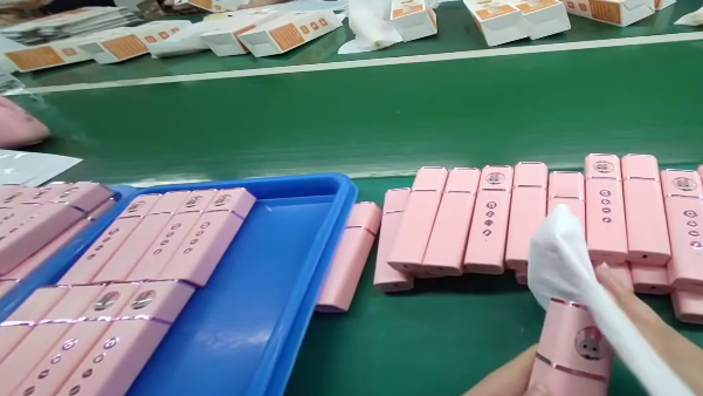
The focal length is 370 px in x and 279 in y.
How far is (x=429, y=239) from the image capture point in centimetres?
30.0

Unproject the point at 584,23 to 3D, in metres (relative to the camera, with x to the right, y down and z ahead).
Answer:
(0.482, -0.493, 0.615)

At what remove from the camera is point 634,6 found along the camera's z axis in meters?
0.510

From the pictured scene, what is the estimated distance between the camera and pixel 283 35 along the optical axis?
0.853 m

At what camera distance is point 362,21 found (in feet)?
2.585

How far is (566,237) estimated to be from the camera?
0.184 metres

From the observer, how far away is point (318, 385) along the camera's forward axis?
314 millimetres

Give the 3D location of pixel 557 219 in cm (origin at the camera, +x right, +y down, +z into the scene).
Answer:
(11.5, 1.9, 19.5)

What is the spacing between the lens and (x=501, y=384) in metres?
0.195

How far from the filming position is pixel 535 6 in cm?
56.9

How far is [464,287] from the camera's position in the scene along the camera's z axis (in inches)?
12.30
